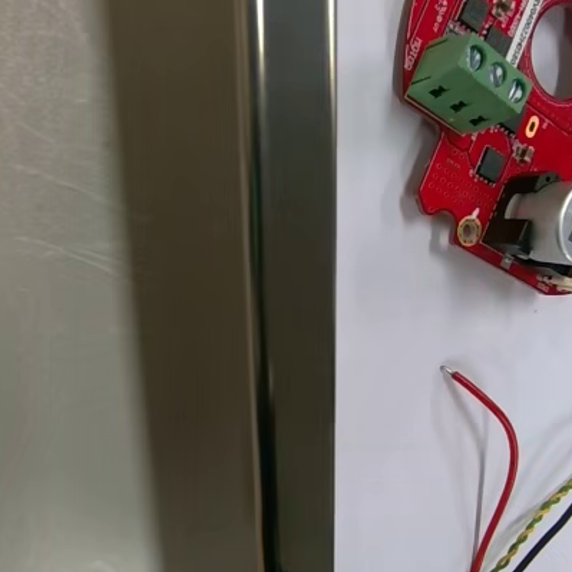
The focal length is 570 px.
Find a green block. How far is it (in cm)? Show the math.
Pixel: (466, 83)
Edges: (424, 52), (510, 118)
Apparent span = sqrt((510 - 424)^2 + (118 - 52)^2) = 108 px
Actual span: about 2.0 cm
Depth = focal length * actual span / apparent span = 570 * 2.0 / 108 = 10.6 cm
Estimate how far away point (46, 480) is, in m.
0.094
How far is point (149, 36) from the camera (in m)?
0.085
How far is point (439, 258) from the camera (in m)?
0.128
